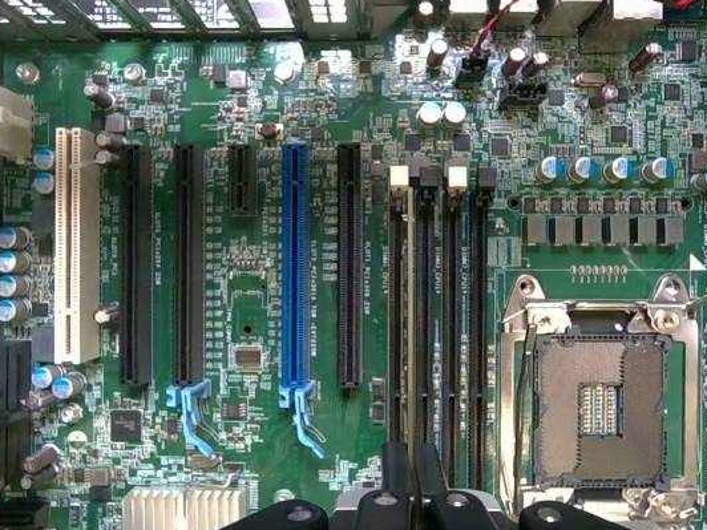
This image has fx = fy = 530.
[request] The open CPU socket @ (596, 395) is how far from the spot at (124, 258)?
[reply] about 18.9 cm
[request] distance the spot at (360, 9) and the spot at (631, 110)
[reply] about 11.2 cm
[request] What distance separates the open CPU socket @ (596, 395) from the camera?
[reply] about 19.9 cm
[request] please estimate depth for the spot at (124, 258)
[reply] about 20.3 cm
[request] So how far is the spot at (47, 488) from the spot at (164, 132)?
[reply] about 14.8 cm
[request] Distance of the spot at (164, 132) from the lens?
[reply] about 20.7 cm
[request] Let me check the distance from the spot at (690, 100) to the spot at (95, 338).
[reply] about 24.9 cm
